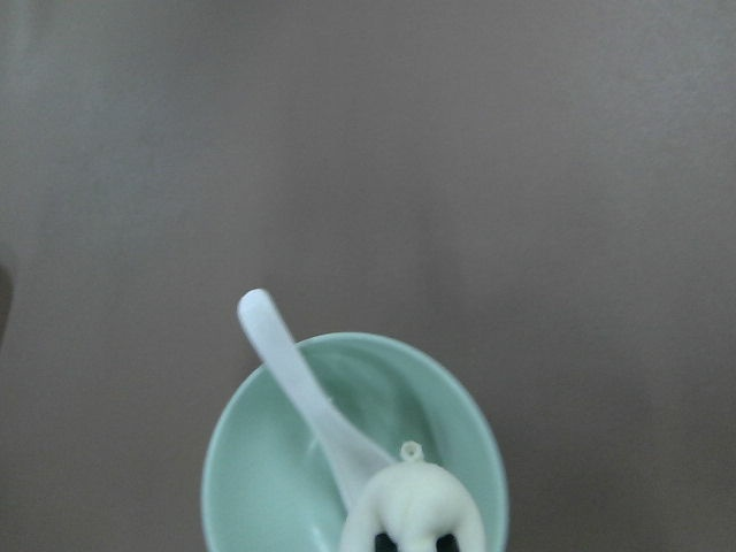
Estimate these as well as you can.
- the point at 641,71 vs the point at 10,28 nearer: the point at 641,71
- closest between the point at 179,268 and the point at 698,265: the point at 698,265
- distance between the point at 698,265 and the point at 357,173: 0.191 m
- the point at 441,322 camera depth: 0.287 m
- camera-to-point at 357,173 distance: 0.329 m
- Distance (the point at 179,268, the point at 10,28): 0.335 m
- depth at the point at 23,288: 0.390 m
